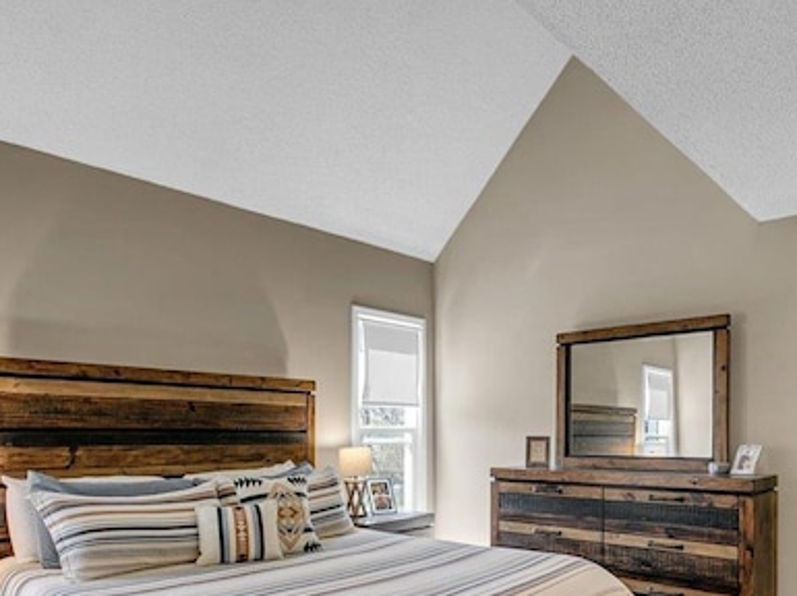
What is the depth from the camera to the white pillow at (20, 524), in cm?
319.3
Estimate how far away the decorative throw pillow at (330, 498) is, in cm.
379.9
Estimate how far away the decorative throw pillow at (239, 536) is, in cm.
310.2
